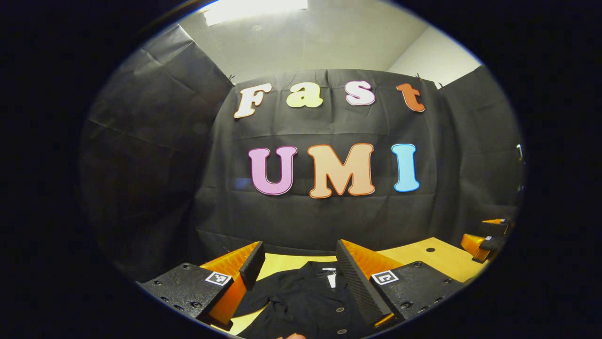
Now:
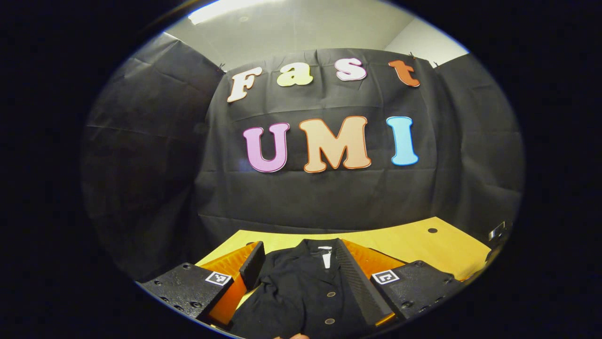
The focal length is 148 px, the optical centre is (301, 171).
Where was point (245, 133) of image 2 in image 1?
[251, 152]
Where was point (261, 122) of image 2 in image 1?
[268, 143]
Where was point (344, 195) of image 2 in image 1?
[347, 219]
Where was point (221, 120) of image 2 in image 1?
[226, 136]
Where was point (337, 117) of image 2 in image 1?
[345, 144]
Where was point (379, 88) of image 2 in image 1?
[386, 114]
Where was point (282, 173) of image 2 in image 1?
[287, 197]
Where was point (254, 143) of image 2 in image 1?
[259, 165]
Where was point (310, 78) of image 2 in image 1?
[320, 100]
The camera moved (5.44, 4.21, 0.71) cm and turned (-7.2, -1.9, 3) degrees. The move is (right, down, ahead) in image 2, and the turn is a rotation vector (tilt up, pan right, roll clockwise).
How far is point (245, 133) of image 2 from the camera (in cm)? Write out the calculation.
In image 1: (251, 152)
Lens distortion: too large to triangulate
Depth by eye ≈ 79.5 cm
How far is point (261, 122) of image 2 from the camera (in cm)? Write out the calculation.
In image 1: (268, 143)
Lens distortion: too large to triangulate
Depth by eye ≈ 77.1 cm
